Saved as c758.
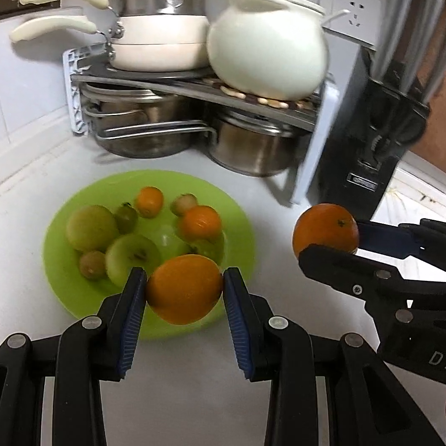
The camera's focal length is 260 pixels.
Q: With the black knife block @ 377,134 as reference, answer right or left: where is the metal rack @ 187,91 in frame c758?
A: left
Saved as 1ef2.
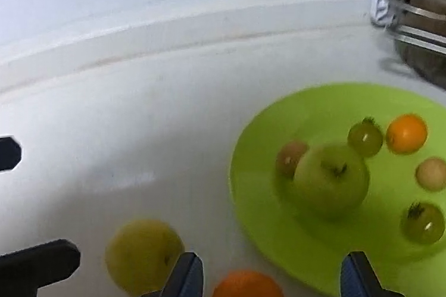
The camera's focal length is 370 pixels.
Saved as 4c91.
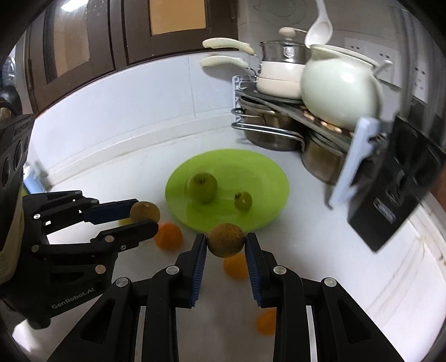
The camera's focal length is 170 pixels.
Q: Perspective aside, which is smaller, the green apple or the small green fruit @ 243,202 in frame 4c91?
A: small green fruit
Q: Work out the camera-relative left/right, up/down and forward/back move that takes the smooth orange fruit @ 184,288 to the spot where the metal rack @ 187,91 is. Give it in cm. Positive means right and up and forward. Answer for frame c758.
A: (0.4, 17.6, 18.5)
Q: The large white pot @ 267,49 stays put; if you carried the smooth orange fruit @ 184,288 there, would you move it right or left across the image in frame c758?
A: right
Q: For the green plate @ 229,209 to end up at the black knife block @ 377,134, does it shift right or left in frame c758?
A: right
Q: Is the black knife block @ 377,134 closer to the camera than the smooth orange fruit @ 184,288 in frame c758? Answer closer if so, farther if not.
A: farther
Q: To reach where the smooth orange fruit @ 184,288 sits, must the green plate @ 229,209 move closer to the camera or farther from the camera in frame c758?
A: closer
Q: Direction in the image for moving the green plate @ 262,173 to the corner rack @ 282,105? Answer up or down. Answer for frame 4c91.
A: up
